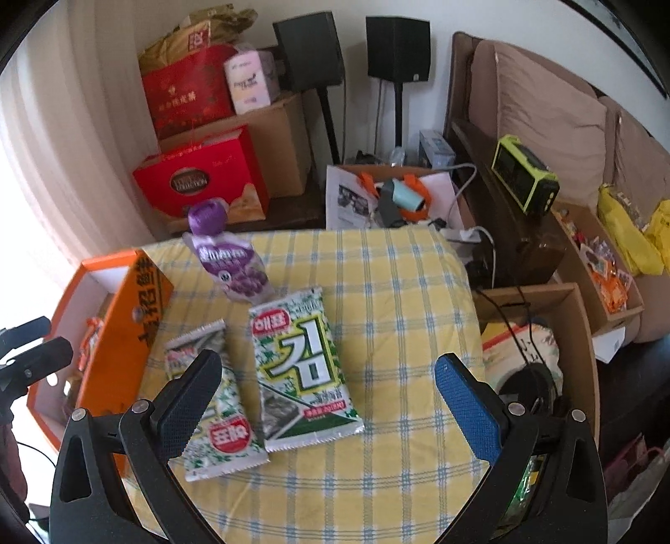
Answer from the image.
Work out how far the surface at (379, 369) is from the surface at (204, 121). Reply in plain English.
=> I get 653 millimetres.
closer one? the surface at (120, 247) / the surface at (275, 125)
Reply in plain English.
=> the surface at (120, 247)
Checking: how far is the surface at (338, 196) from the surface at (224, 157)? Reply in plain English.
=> 276 millimetres
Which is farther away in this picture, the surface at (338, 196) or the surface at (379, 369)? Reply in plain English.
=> It would be the surface at (338, 196).
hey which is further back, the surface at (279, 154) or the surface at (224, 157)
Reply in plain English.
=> The farther one is the surface at (279, 154).
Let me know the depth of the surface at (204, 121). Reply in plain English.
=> Around 500 millimetres.
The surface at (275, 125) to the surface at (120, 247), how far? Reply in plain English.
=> I'd say 454 millimetres.
